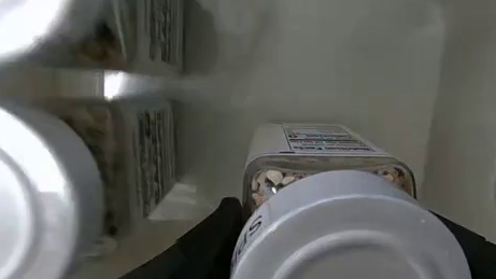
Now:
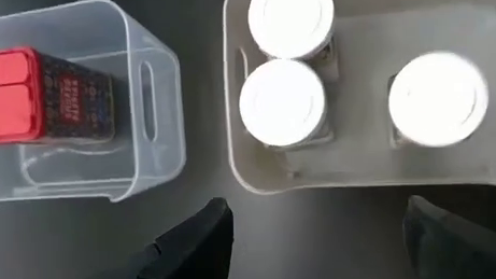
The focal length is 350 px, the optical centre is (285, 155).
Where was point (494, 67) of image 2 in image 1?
[430, 93]
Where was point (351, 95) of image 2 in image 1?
[217, 100]
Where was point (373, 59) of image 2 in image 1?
[260, 47]
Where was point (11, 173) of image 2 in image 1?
out of view
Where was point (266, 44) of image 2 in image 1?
out of view
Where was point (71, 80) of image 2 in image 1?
out of view
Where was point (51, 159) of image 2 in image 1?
out of view
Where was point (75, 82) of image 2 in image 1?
out of view
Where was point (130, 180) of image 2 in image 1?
out of view
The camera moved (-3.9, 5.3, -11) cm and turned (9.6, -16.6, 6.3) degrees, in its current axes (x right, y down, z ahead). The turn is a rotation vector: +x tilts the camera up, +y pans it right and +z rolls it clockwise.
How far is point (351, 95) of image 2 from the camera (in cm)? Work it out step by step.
In image 1: (217, 100)
Lens distortion: small
With the camera's turn undone = (217, 100) rotated by (-9.6, 16.6, -6.3) degrees = (317, 162)
Shift in y = 162 - 95 = 67 px
Pixels from centre = 162 - 155 = 7 px
Depth = (focal length × move down - pixels from centre × move ahead) / shift = (350 × 5.3 - 7 × (-11)) / 67 = (1855 - (-77)) / 67 = 1932 / 67 = 28.8 cm
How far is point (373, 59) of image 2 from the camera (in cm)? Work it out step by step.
In image 1: (260, 47)
Lens distortion: small
With the camera's turn undone = (260, 47) rotated by (-9.6, 16.6, -6.3) degrees = (353, 105)
Shift in y = 105 - 59 = 46 px
Pixels from centre = 105 - 155 = -50 px
Depth = (focal length × move down - pixels from centre × move ahead) / shift = (350 × 5.3 - (-50) × (-11)) / 46 = (1855 - 550) / 46 = 1305 / 46 = 28.4 cm
